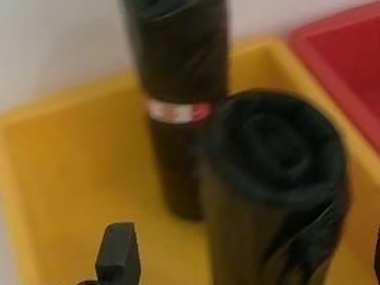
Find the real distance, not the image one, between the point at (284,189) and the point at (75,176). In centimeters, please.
23 centimeters

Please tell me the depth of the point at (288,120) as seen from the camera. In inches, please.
7 inches

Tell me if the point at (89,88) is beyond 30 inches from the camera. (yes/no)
no

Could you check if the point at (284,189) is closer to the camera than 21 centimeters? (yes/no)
yes

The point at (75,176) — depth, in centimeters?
36 centimeters

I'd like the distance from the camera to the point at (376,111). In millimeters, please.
395 millimeters

